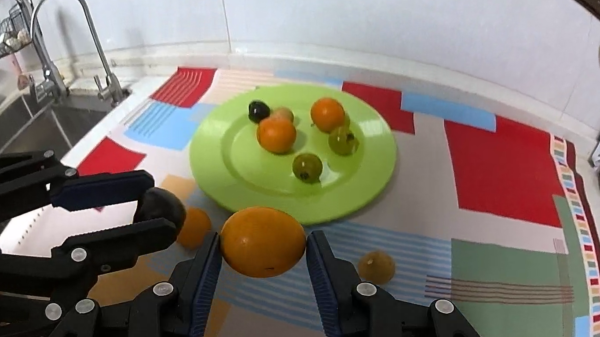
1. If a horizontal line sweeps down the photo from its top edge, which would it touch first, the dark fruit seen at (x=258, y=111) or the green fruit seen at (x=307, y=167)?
The dark fruit.
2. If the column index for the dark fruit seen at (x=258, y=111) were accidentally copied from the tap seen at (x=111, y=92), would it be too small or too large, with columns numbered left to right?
Too small.
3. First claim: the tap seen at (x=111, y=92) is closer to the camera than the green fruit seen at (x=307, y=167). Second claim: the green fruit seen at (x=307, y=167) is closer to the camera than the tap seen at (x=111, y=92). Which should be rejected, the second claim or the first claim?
The first claim.
